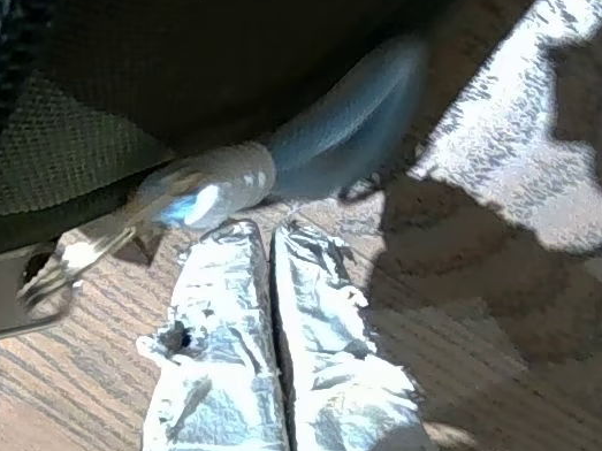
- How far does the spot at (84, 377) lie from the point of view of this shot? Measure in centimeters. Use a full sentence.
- Relative to the camera, the spot at (84, 377) sits at a depth of 27cm.
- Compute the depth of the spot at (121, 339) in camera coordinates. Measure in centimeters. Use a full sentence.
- The camera is separated from the spot at (121, 339) by 27cm.
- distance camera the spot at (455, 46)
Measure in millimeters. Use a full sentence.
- The depth of the spot at (455, 46) is 210mm.
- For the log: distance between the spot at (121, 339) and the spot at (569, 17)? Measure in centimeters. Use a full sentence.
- As the crow flies, the spot at (121, 339) to the spot at (569, 17) is 17cm.
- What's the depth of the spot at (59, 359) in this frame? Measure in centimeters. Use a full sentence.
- The spot at (59, 359) is at a depth of 28cm.
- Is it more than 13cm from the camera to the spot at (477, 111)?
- Yes
